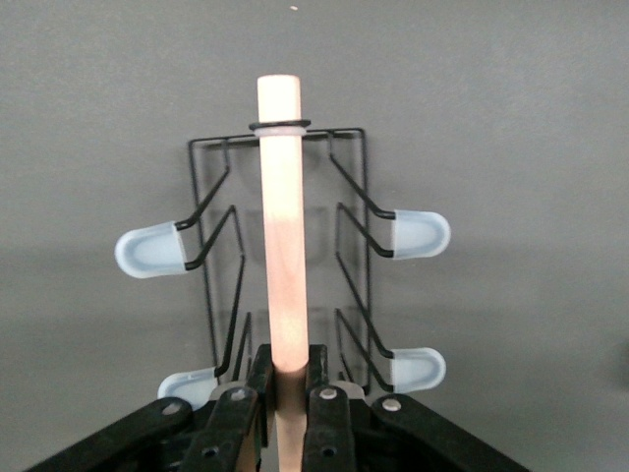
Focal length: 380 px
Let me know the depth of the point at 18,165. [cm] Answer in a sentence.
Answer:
The point at 18,165 lies at roughly 28.8 cm from the camera.
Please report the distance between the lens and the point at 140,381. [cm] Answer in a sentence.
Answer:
Relative to the camera, the point at 140,381 sits at a depth of 33.1 cm.
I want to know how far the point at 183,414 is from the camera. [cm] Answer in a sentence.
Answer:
Looking through the camera, the point at 183,414 is about 10.9 cm away.
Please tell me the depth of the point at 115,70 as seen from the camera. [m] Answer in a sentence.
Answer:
The point at 115,70 has a depth from the camera of 0.281 m.
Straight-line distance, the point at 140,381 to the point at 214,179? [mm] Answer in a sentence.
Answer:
The segment joining the point at 140,381 and the point at 214,179 has a length of 189 mm.
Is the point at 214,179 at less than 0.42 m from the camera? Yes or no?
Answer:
Yes
